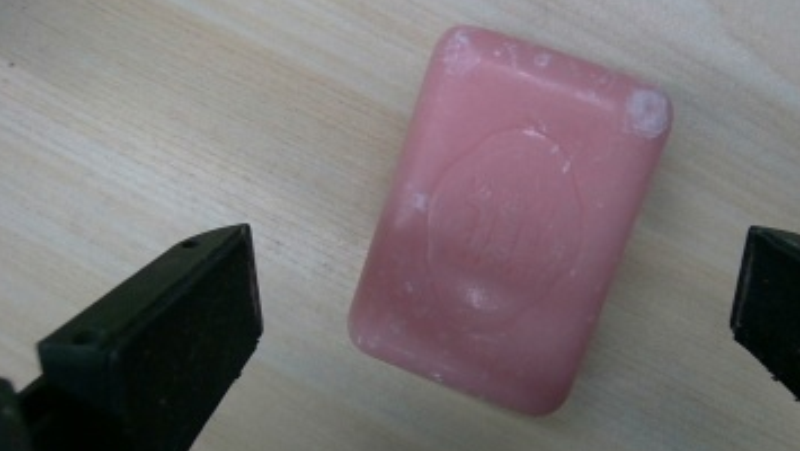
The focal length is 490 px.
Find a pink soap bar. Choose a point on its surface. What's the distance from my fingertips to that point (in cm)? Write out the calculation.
Where the fingertips would meet: at (490, 247), depth ≈ 11.2 cm
Pink soap bar: at (537, 136), depth ≈ 10.0 cm
Forward = object depth - fingertip depth = 10.0 - 11.2 = -1.2 cm
Right of the fingertips ≈ 0.9 cm
Down from the fingertips ≈ -2.4 cm
Straight-line distance = √(forward² + right² + down²) = √((-1.2)² + 0.9² + (-2.4)²) = 2.8 cm
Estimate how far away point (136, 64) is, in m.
0.137
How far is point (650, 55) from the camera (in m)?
0.124
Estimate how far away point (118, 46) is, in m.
0.137
